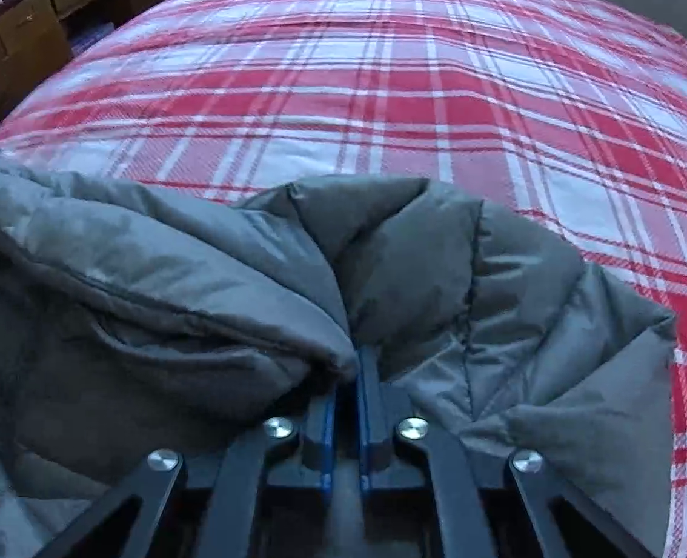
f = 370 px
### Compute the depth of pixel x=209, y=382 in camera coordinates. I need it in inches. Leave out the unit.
3.5

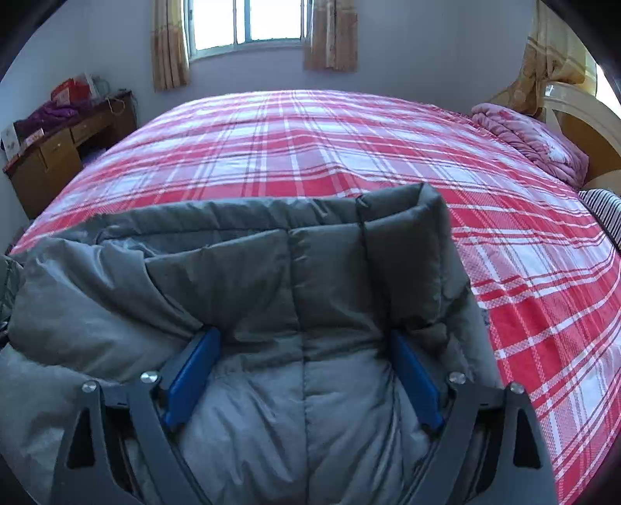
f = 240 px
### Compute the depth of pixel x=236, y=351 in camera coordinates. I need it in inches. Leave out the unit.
4.2

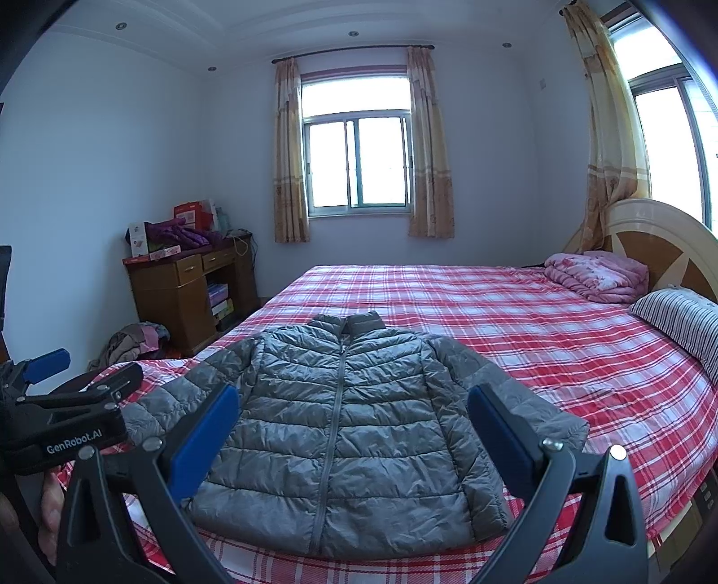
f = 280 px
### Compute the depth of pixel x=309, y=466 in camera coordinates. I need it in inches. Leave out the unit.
13.8

